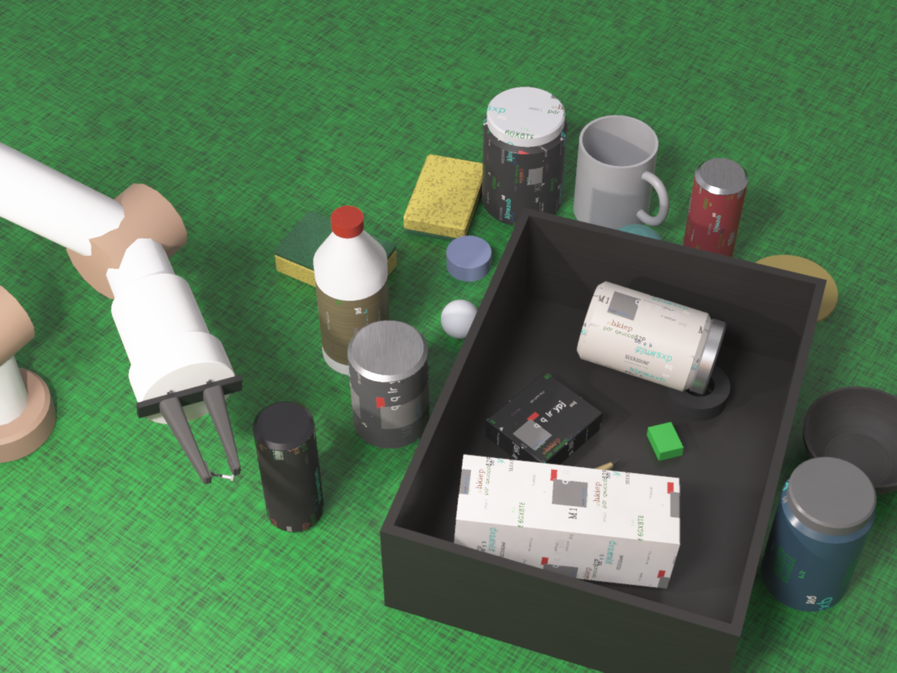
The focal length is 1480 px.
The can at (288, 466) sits 1.27 m from the camera.
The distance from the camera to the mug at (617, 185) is 1.55 m.
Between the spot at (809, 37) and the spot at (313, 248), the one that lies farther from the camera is the spot at (809, 37).
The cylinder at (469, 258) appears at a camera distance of 1.55 m.
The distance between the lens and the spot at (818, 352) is 1.50 m.
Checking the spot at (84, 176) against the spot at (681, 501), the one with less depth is the spot at (681, 501).
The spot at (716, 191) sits 1.46 m from the camera.
